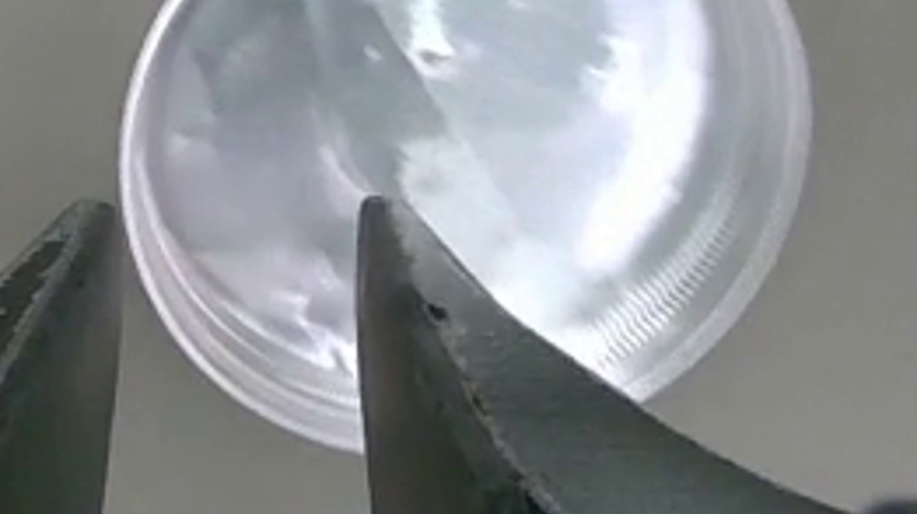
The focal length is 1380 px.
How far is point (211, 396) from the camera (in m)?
0.193
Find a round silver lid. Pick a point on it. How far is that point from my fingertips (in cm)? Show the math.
Where the fingertips would meet: pixel (234, 246), depth ~ 14.9 cm
Round silver lid: pixel (505, 29), depth ~ 17.7 cm
Forward = object depth - fingertip depth = 17.7 - 14.9 = 2.8 cm
Right of the fingertips ~ 3.4 cm
Down from the fingertips ~ -2.4 cm
Total distance = sqrt(forward**2 + right**2 + down**2) = sqrt(2.8**2 + 3.4**2 + (-2.4)**2) = 5.0 cm
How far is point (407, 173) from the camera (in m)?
0.182
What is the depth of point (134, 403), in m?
0.193
